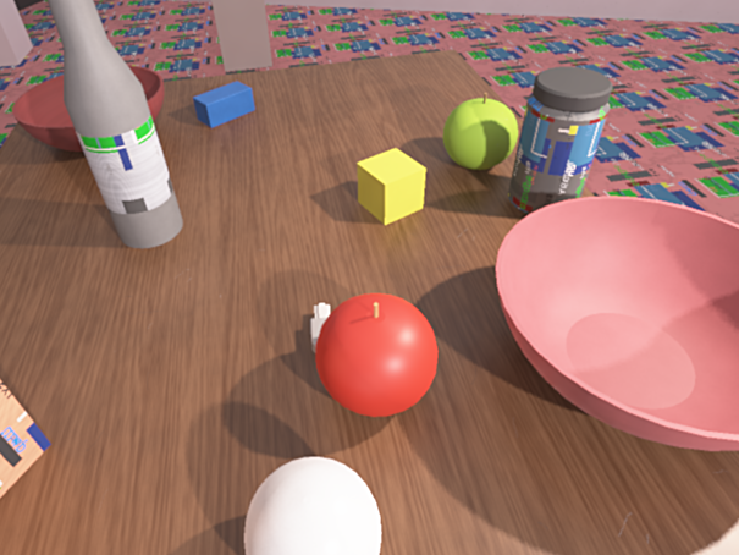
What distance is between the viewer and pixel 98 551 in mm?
284

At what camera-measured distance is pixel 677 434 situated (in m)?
0.269

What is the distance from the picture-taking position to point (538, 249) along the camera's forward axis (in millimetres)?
396

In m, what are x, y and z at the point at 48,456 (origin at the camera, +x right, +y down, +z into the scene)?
(-0.204, 0.113, 0.321)

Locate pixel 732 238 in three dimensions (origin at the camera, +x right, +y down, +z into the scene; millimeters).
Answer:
(250, -28, 376)

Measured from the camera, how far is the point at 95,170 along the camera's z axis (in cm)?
41.0

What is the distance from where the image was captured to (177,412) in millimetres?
345

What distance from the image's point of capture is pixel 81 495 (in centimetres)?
30.5

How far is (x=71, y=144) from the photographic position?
1.780 feet

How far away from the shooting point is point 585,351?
378 mm

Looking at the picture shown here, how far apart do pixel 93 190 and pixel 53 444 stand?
303 millimetres

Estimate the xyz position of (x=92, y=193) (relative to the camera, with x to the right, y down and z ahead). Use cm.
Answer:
(-29.7, -8.9, 52.8)

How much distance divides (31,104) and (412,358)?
0.583 metres

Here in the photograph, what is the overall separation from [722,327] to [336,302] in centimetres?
27.2

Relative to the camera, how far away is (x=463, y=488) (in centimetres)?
31.3
